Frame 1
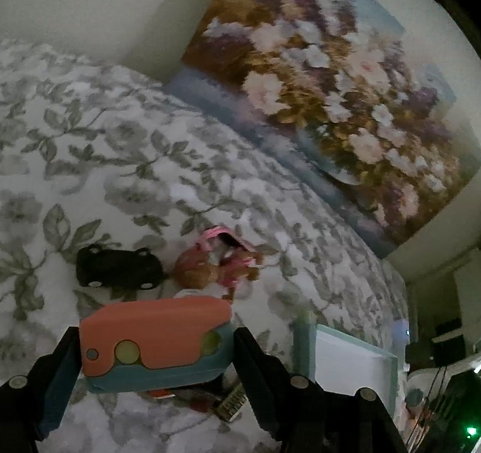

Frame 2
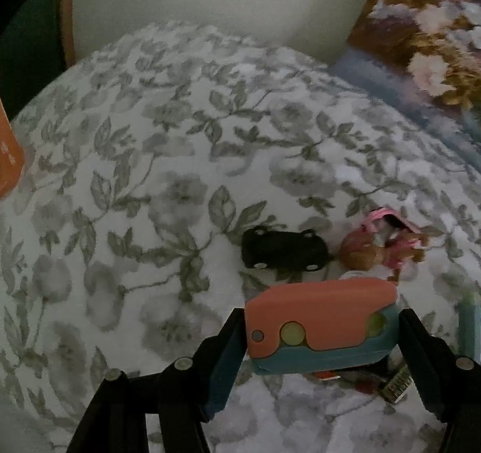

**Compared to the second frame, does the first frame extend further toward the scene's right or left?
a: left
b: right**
b

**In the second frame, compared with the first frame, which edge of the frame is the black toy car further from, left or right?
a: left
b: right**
a

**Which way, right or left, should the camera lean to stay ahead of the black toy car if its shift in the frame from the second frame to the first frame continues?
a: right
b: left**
b

